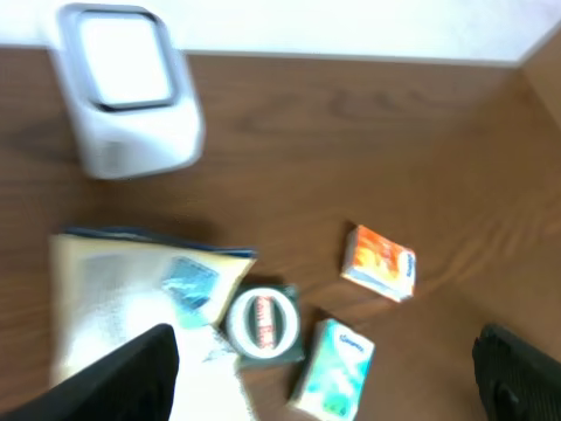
How far forward is the green packet at (x=326, y=397), measured from the fingertips along where the gripper points? No need to be exact. -> Around 128 millimetres
left/right distance from the fingertips to the green packet at (x=326, y=397)
No need to be exact. -> Right 3 millimetres
Up or down from the gripper's aim in the wrist cam: how far to the green packet at (x=326, y=397)? No need to be exact. -> Down 184 millimetres
